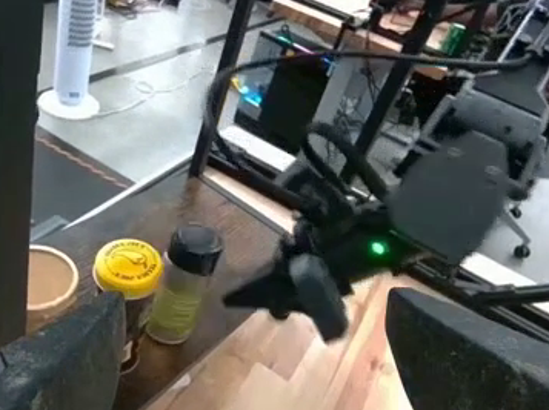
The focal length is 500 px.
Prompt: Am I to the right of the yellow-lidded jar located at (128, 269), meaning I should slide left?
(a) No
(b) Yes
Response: b

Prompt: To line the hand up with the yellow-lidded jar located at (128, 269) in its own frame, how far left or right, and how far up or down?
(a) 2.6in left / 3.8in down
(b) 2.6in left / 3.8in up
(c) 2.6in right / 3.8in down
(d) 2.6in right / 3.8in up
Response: a

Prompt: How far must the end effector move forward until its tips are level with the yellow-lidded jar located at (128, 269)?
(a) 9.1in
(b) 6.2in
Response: a

